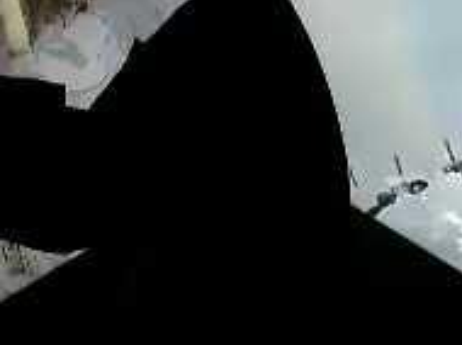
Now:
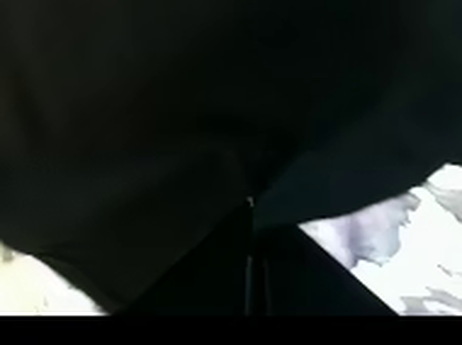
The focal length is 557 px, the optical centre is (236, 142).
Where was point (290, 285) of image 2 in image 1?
on the gripper
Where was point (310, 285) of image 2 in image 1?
on the gripper
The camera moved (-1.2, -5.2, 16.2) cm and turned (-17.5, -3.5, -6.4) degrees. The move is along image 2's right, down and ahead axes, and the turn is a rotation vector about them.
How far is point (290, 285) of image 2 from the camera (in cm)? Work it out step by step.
Match in image 1: it moves with the camera, so can't triangulate
Depth by eye ~ 13.4 cm
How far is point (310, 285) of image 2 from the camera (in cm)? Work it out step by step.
Match in image 1: it moves with the camera, so can't triangulate
Depth by eye ~ 13.4 cm
